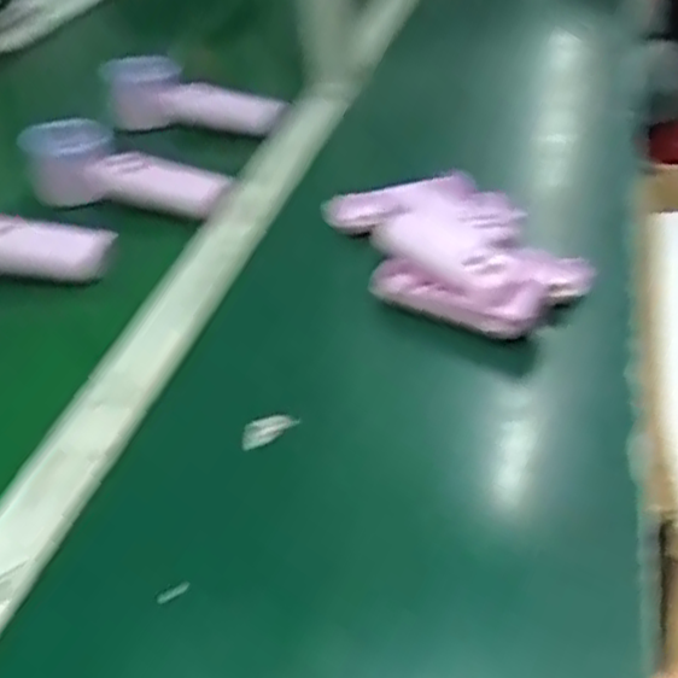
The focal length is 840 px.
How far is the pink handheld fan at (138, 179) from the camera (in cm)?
71.1
